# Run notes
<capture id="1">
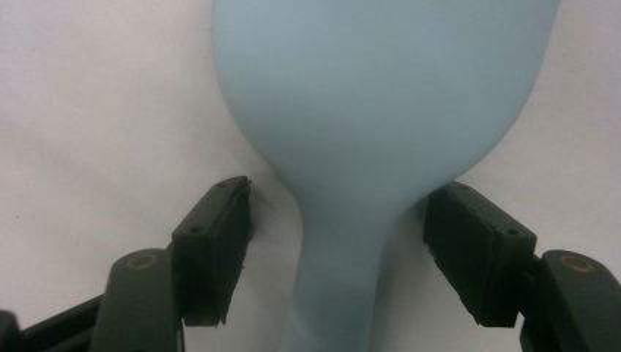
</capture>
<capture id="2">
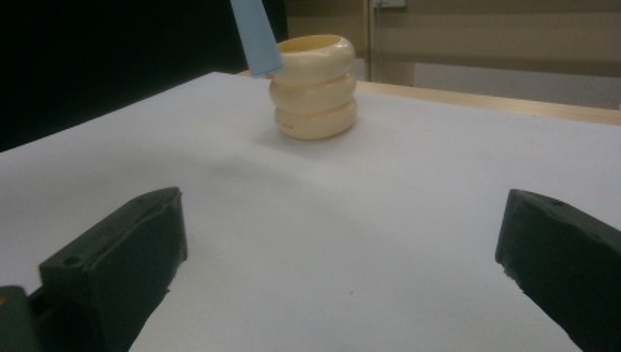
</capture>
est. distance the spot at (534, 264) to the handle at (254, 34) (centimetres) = 24.5
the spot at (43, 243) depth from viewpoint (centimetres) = 27.8
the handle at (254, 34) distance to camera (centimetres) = 25.5
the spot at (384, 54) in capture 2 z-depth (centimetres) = 172.2
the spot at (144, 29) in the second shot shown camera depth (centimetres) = 58.0
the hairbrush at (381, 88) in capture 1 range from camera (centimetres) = 6.1
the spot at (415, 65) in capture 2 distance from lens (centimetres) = 166.6
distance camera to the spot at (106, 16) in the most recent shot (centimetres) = 53.2
